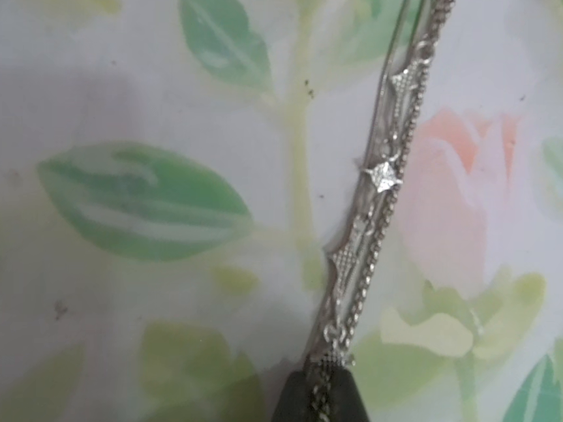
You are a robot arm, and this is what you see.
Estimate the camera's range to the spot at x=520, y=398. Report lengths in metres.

0.127 metres

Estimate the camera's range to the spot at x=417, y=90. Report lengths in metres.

0.097 metres

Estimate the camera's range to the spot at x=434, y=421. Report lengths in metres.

0.118 metres

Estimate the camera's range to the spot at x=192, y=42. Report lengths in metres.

0.082 metres

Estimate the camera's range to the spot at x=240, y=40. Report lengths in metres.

0.084 metres

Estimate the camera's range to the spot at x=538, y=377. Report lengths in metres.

0.127 metres

